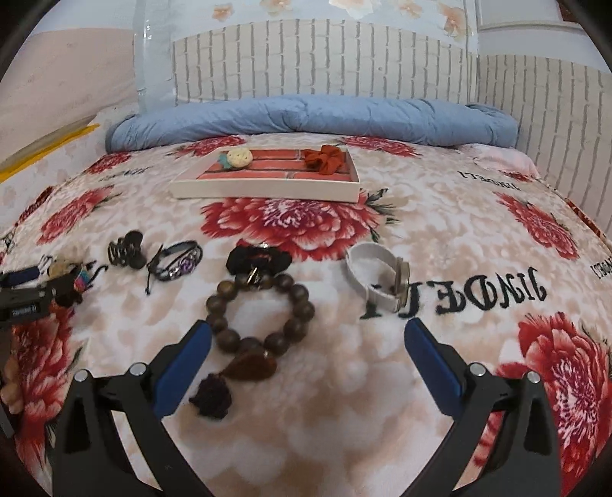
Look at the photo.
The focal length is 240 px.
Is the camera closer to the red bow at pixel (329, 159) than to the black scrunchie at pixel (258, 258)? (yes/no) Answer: No
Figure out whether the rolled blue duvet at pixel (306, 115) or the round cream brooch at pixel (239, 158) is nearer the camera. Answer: The round cream brooch
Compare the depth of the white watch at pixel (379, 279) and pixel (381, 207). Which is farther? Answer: Pixel (381, 207)
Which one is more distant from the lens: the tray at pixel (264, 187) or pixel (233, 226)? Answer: The tray at pixel (264, 187)
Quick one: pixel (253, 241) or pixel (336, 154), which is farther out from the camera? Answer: Pixel (336, 154)
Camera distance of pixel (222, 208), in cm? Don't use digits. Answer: Thirty-four centimetres
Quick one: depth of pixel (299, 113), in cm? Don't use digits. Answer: Seventy-eight centimetres
